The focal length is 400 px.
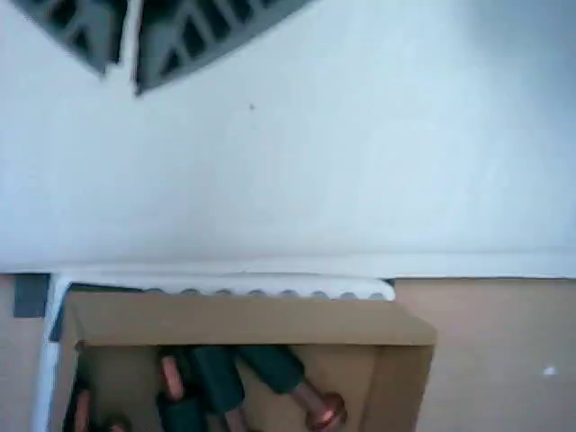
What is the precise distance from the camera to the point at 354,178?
0.242 m

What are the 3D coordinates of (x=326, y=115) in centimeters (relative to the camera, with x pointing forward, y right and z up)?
(23.4, 1.7, 5.8)

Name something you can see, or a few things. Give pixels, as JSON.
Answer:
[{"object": "cardboard box", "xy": [244, 328]}]

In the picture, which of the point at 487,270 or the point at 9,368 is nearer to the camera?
the point at 9,368

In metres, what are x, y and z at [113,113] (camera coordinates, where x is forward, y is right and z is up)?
(0.211, -0.095, 0.053)

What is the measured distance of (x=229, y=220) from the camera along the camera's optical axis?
8.94 inches

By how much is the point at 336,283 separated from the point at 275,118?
104 millimetres

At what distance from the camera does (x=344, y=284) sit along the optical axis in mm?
249

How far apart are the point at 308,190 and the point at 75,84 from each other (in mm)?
132

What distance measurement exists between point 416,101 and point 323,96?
58mm

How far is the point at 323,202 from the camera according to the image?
239 millimetres

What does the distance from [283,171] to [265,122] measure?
29 mm

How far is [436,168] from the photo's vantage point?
253 millimetres

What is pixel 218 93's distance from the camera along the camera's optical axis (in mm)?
218

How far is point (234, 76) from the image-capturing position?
216 mm

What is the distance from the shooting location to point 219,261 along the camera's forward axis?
234 mm
